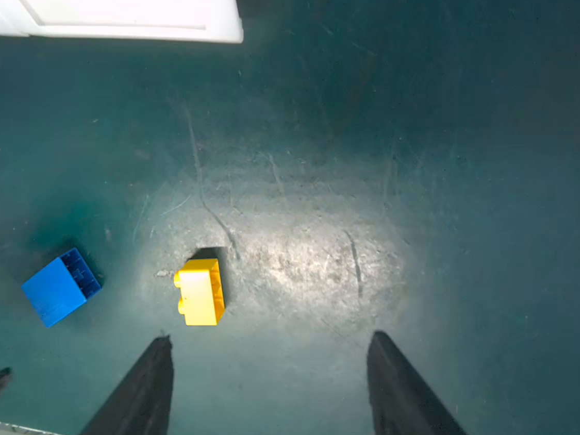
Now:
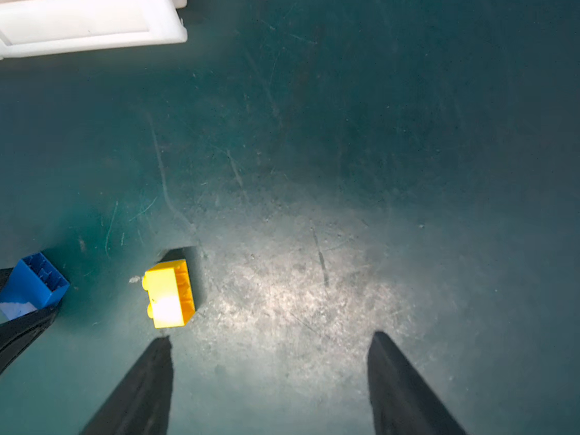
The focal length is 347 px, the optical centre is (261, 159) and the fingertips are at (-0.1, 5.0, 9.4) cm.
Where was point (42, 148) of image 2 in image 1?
[67, 132]
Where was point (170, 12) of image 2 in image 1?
[233, 13]
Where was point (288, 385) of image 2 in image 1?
[312, 382]
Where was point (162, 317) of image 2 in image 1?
[195, 315]
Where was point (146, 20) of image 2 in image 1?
[204, 17]
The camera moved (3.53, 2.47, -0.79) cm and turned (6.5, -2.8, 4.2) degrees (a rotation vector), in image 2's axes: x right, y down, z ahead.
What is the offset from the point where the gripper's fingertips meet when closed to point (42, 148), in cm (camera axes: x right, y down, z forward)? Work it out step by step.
In image 1: (67, 132)
Lens distortion: small
With the camera's turn undone = (67, 132) rotated by (-6.5, 2.8, -4.2) degrees = (89, 185)
Disparity in x = 89 - 42 = 47 px
Pixels from centre = 89 - 261 = -172 px
Depth = (focal length · move right - pixels from centre · move ahead) / disparity = (347 · 3.53 - (-172) · (-0.79)) / 47 = (1224.91 - 135.88) / 47 = 1089.03 / 47 = 23.2 cm
Right of the camera = (x - centre x) · depth / focal length = (42 - 261) · 23.2 / 347 = -14.6 cm
Down from the camera = (y - centre y) · depth / focal length = (148 - 159) · 23.2 / 347 = -0.7 cm
From the fingertips = (right, down, depth) - fingertips = (-14.6, -0.7, 23.2) - (-0.1, 5.0, 9.4) = (-14.5, -5.7, 13.8) cm
Is that point where the fingertips would close? no
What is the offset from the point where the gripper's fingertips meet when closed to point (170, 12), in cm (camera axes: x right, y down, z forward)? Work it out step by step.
In image 1: (233, 13)
Lens distortion: small
With the camera's turn undone = (233, 13) rotated by (-6.5, 2.8, -4.2) degrees = (242, 59)
Disparity in x = 242 - 170 = 72 px
Pixels from centre = 242 - 261 = -19 px
Depth = (focal length · move right - pixels from centre · move ahead) / disparity = (347 · 3.53 - (-19) · (-0.79)) / 72 = (1224.91 - 15.01) / 72 = 1209.9 / 72 = 16.8 cm
Right of the camera ≈ -4.4 cm
Down from the camera ≈ -6.6 cm
From the fingertips = (right, down, depth) - fingertips = (-4.4, -6.6, 16.8) - (-0.1, 5.0, 9.4) = (-4.3, -11.6, 7.4) cm
Is that point where the fingertips would close? no
